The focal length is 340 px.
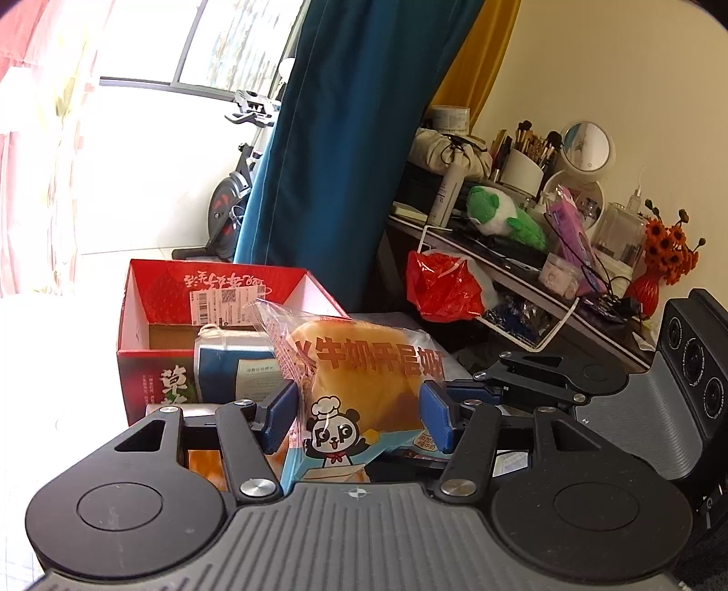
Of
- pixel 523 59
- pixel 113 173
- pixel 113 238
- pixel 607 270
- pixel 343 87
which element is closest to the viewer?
pixel 343 87

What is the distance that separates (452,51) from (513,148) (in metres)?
0.35

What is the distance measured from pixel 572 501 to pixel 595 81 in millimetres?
1243

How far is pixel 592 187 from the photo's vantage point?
791 millimetres

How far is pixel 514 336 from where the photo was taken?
0.60 m

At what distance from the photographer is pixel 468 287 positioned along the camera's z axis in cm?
62.1

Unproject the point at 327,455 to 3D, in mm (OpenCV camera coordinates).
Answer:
(-12, 60, 129)

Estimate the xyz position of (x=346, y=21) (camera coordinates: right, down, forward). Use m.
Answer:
(-0.021, -0.525, 0.461)

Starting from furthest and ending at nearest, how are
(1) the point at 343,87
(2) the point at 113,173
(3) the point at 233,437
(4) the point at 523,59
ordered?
(2) the point at 113,173 > (4) the point at 523,59 > (1) the point at 343,87 > (3) the point at 233,437

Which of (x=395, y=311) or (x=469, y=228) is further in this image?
(x=395, y=311)

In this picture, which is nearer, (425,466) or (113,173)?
(425,466)

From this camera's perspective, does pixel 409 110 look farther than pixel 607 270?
No

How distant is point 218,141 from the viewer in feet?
6.00

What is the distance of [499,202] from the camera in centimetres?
67.9

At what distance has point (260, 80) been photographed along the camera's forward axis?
75.58 inches

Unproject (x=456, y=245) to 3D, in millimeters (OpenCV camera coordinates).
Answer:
(200, -126, 670)

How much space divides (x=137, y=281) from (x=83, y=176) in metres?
1.66

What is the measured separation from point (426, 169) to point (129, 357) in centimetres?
74.0

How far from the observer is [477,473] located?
62 mm

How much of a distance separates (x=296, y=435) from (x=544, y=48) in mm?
1333

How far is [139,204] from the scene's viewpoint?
1683 millimetres

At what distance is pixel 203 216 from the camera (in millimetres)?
2015

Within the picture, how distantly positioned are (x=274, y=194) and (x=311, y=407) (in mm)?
551
